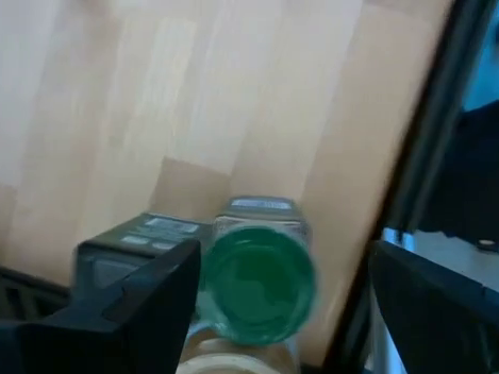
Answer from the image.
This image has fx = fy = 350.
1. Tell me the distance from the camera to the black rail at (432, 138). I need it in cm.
21.6cm
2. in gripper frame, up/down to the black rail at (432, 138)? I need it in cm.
1.5cm up
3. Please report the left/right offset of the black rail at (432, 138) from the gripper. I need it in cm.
10.9cm right
